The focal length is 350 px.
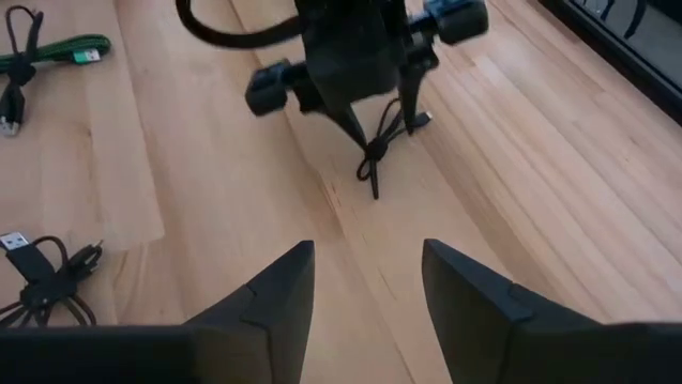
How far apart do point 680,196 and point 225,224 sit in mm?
424

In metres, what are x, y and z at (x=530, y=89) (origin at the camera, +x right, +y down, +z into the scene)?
(0.214, -0.116, 0.392)

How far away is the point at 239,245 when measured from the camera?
28.8 cm

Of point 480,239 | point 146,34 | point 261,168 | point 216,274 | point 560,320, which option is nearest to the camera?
point 560,320

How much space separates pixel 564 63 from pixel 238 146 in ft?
1.287

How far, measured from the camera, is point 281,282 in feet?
0.240

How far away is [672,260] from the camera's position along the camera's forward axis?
0.297m

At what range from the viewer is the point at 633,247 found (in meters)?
0.301

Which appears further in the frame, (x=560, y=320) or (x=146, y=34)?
(x=146, y=34)

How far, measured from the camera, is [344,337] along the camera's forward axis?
10.11 inches

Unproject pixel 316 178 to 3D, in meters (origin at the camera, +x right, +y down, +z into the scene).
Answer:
(-0.023, -0.013, 0.323)

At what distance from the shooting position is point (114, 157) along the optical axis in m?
0.326

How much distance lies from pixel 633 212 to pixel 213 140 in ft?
1.317

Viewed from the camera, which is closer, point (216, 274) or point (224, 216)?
point (216, 274)

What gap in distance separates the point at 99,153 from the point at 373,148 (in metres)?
0.262

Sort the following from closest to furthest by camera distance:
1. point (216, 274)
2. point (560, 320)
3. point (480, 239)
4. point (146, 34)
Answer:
point (560, 320)
point (216, 274)
point (480, 239)
point (146, 34)

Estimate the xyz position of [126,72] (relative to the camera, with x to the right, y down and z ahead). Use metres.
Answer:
(-0.237, -0.133, 0.381)

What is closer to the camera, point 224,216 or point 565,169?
point 224,216

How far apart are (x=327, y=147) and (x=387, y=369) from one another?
0.201m

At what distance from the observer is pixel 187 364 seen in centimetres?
3.5

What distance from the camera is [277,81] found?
260 millimetres

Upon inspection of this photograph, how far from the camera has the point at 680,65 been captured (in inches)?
65.72

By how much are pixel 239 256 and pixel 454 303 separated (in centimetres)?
23.1
